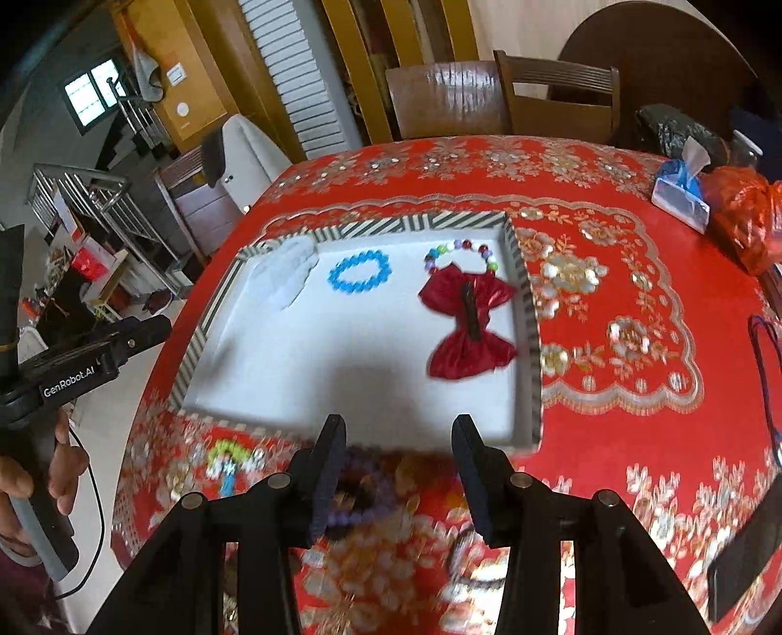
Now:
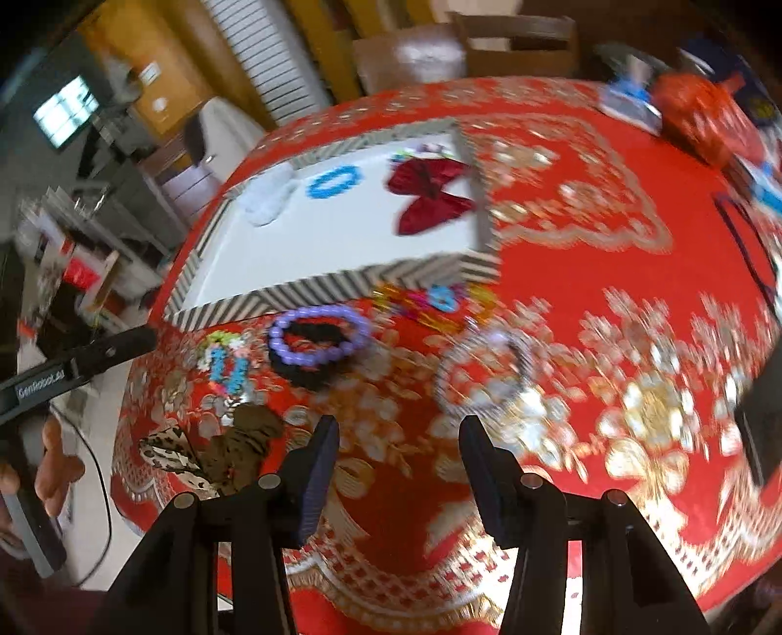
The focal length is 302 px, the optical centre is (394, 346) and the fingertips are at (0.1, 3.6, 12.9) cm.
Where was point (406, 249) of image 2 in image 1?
[439, 401]
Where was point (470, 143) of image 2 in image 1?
[517, 248]
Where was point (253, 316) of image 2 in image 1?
[266, 436]
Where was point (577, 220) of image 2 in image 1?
[619, 376]
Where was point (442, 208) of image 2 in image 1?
[482, 350]
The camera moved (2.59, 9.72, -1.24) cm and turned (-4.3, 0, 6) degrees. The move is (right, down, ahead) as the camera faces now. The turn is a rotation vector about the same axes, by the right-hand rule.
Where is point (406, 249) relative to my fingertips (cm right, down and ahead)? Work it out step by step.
Match in image 1: (439, 401)
Lens distortion: small
With the camera's turn undone = (439, 401) rotated by (4.3, 0, -6) degrees = (443, 373)
Disparity in y = 373 - 249 = 124 px
Pixels from centre = 373 - 346 = 27 px
Depth = (focal length × move down - pixels from centre × move ahead) / disparity = (302 × 9.72 - 27 × (-1.24)) / 124 = (2935.44 - (-33.48)) / 124 = 2968.92 / 124 = 23.9 cm
Right of the camera ≈ 1.0 cm
Down from the camera ≈ -8.0 cm
Offset = (right, down, depth) - fingertips = (1.0, -8.0, 23.9) - (0.1, 3.6, 12.9) = (0.9, -11.6, 11.0) cm
Would the fingertips close on that exact spot? no
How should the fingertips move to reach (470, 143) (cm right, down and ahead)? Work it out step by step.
Match in image 1: (517, 248)
Lens distortion: too large to triangulate
Estimated depth ≈ 23.1 cm
Right of the camera ≈ 7.2 cm
Down from the camera ≈ -19.2 cm
Offset = (right, down, depth) - fingertips = (7.2, -19.2, 23.1) - (0.1, 3.6, 12.9) = (7.1, -22.8, 10.2) cm
Would the fingertips close on that exact spot? no
